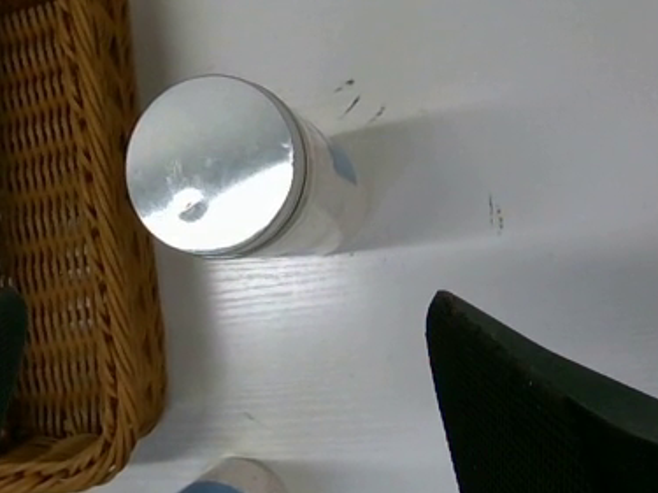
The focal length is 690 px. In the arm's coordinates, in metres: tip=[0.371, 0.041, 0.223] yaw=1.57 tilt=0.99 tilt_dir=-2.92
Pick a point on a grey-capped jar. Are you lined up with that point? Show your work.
Grey-capped jar: pixel (216, 167)
Spot straight below the gripper: (373, 287)
Offset right in the picture ~ -0.025 m
Offset up in the picture ~ 0.039 m
Picture right, in the arm's axes = (cos(yaw), sin(yaw)) = (cos(1.57), sin(1.57)) = (0.001, 1.000)
Picture up, in the arm's axes = (-sin(yaw), cos(yaw)) = (-1.000, 0.001)
Move = offset right * picture right + offset up * picture up = -0.025 * (0.001, 1.000) + 0.039 * (-1.000, 0.001) = (-0.039, -0.025) m
Target = tip + move = (0.371, 0.041) + (-0.039, -0.025) = (0.332, 0.016) m
Distance to move = sqrt((-0.039)**2 + (-0.025)**2) = 0.046 m
Lined up (within 0.02 m)? 0.046 >= 0.02, so no
